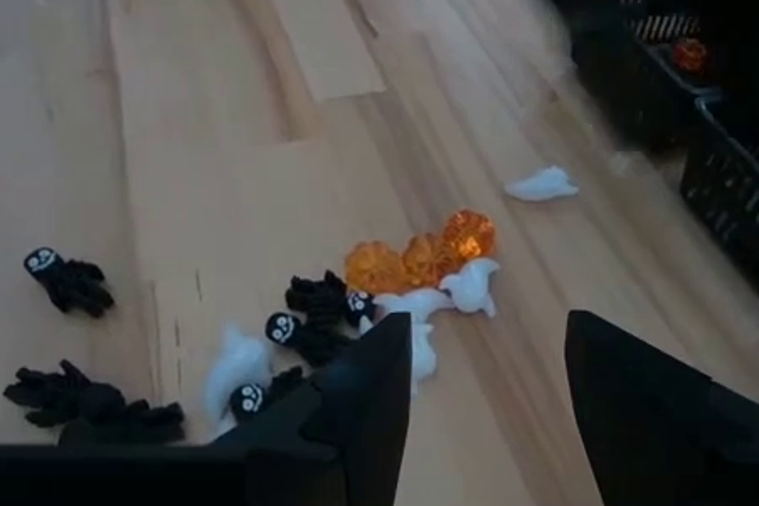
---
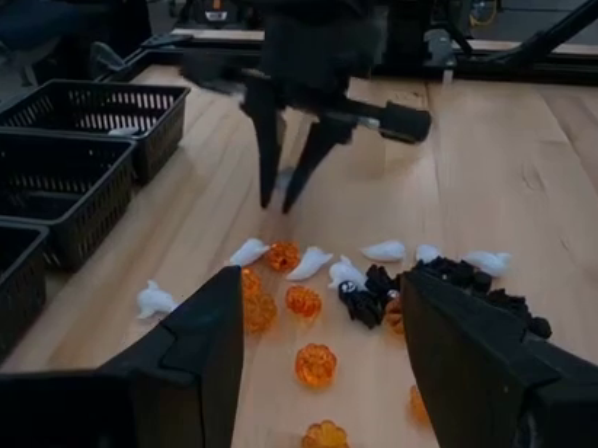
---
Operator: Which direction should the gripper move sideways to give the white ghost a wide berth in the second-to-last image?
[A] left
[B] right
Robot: [A] left
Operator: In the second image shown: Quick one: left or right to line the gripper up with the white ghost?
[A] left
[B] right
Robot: [A] left
